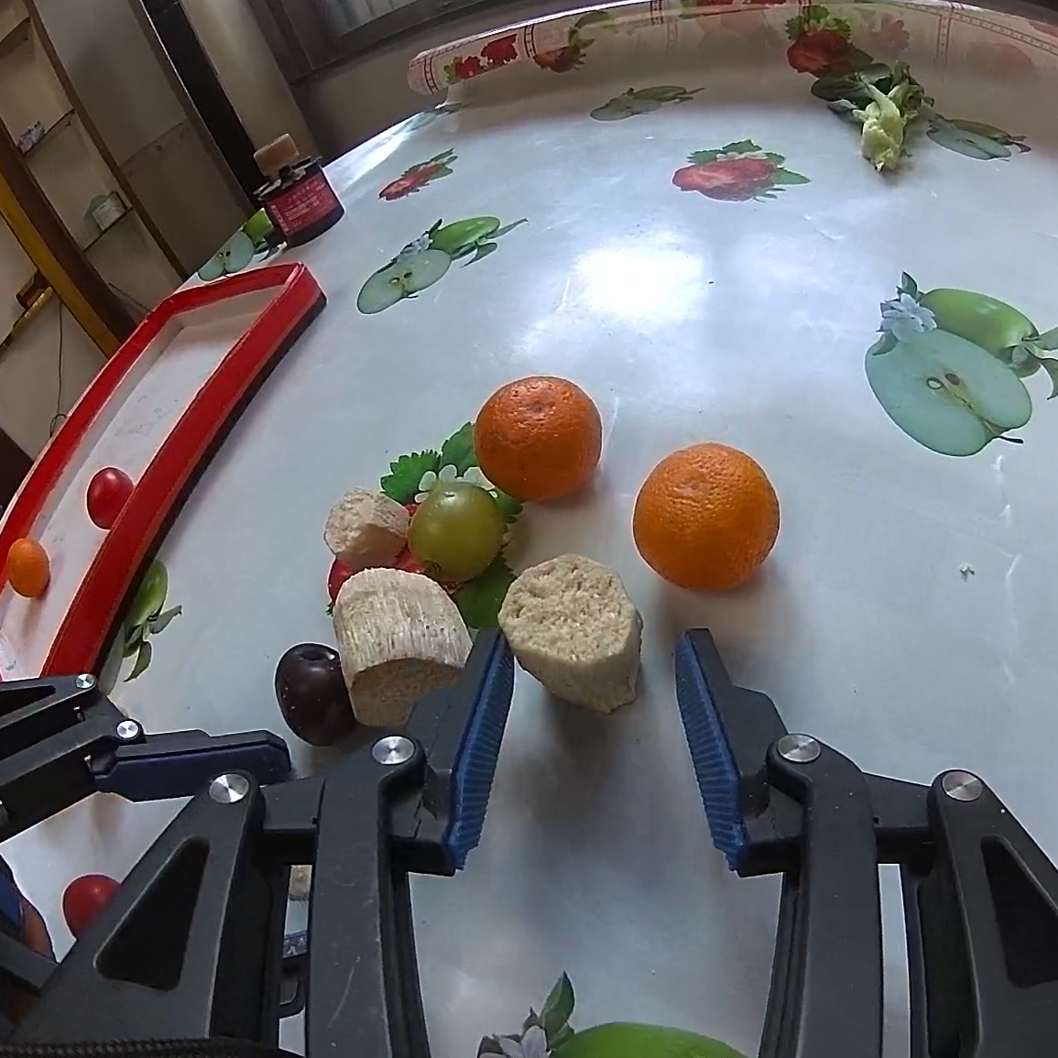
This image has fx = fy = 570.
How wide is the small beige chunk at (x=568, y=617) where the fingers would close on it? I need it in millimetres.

Probably around 26 millimetres.

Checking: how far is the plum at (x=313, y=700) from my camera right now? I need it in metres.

The depth is 0.124 metres.

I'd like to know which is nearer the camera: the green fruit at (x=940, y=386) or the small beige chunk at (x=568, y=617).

The small beige chunk is closest.

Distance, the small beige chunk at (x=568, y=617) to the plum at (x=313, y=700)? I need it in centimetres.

About 7.3 centimetres.

